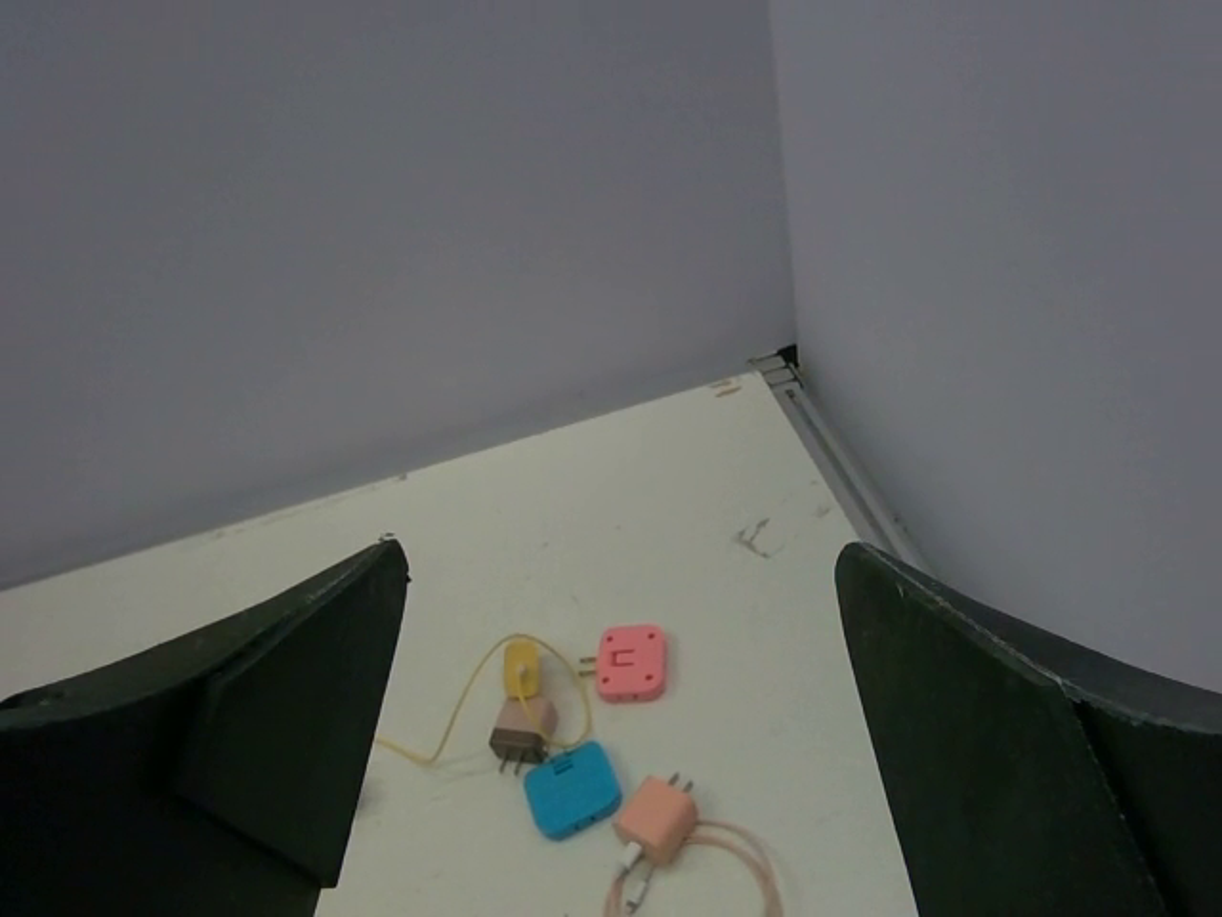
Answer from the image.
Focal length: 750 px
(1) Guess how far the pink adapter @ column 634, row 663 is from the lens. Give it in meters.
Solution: 0.611 m
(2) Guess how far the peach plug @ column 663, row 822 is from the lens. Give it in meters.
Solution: 0.496 m
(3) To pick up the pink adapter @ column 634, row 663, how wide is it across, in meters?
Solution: 0.057 m
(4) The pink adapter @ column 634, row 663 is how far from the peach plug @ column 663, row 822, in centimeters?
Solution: 13.9 cm
